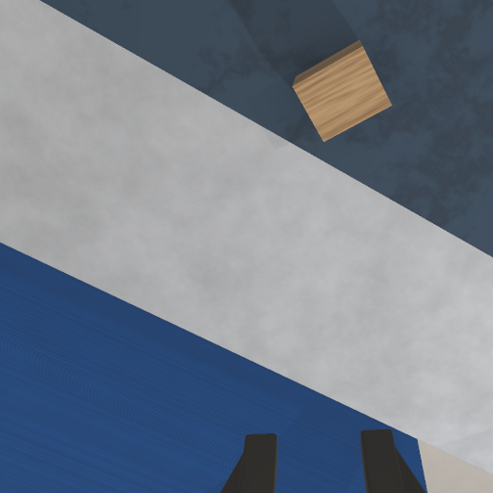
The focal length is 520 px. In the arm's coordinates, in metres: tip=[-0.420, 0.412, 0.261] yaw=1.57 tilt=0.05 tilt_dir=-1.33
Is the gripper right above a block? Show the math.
Block: at (340, 91)
Going straight down, the gripper lands at: (326, 131)
Gap right in the picture ≈ 0.012 m
Gap up in the picture ≈ 0.042 m
Picture right, in the arm's axes = (cos(yaw), sin(yaw)) = (cos(1.57), sin(1.57)) = (0.001, 1.000)
Picture up, in the arm's axes = (-sin(yaw), cos(yaw)) = (-1.000, 0.001)
Move = gap right · picture right + gap up · picture up = 0.012 · (0.001, 1.000) + 0.042 · (-1.000, 0.001) = (-0.042, 0.012) m
Goal = tip + move = (-0.420, 0.412) + (-0.042, 0.012) = (-0.462, 0.424) m
Length of the move = √((-0.042)² + 0.012²) = 0.044 m
Lined up (within 0.02 m)? 0.044 ≥ 0.02, so no
